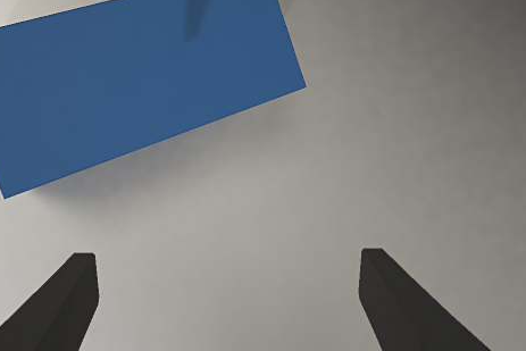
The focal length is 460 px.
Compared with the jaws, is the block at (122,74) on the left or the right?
Left!
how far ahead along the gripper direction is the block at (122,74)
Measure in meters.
0.077 meters in the pointing direction.
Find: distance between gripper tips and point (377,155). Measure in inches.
approx 9.1 inches
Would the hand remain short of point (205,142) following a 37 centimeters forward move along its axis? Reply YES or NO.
NO
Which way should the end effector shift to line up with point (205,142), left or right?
Going by the photo, left.
